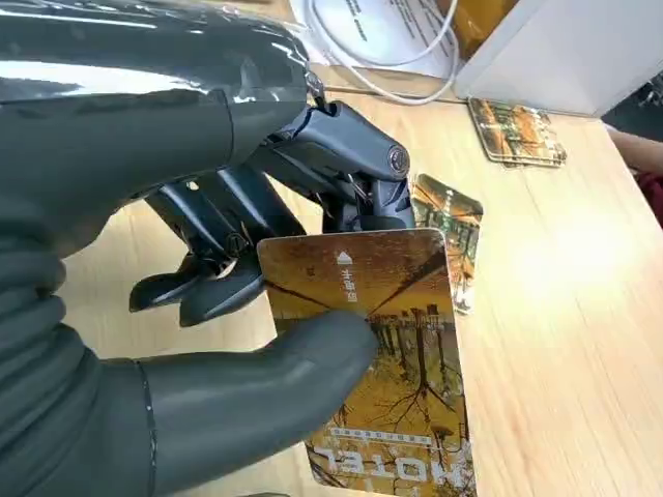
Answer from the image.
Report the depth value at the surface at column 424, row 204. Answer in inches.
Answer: Close to 10.9 in.
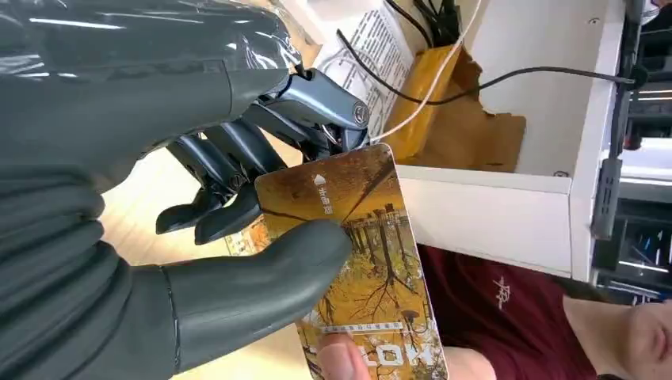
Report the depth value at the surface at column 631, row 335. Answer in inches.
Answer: Close to 20.7 in.
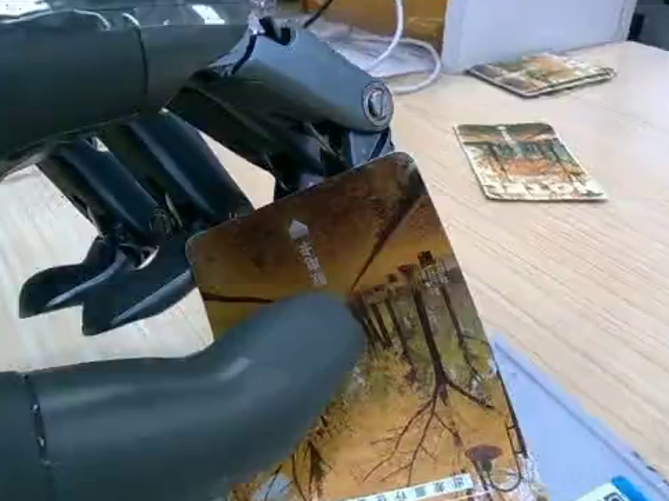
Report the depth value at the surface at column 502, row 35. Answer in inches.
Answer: Close to 13.0 in.
